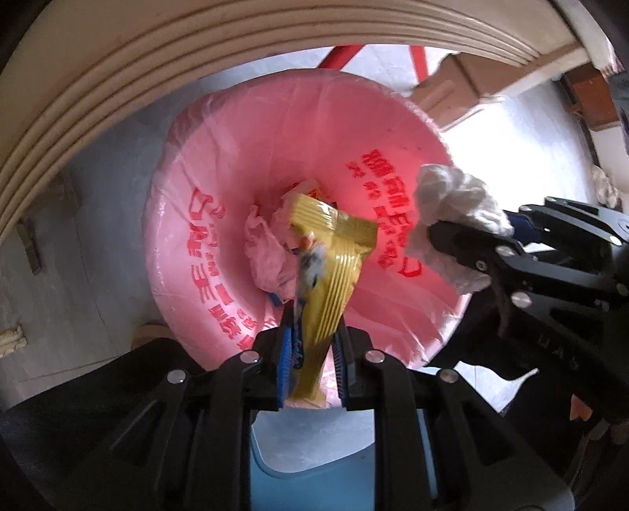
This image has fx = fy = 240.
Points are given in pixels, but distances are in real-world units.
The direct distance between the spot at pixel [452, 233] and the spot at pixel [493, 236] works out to two centimetres.
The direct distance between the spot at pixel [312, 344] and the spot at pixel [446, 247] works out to eight centimetres.
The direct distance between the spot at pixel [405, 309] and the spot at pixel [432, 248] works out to eleven centimetres.
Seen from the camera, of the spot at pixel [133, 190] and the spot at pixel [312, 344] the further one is the spot at pixel [133, 190].
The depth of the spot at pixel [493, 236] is nine centimetres.
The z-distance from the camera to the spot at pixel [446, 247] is eleven centimetres.
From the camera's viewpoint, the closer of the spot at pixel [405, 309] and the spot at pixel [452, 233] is the spot at pixel [452, 233].
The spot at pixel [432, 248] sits twelve centimetres from the camera.
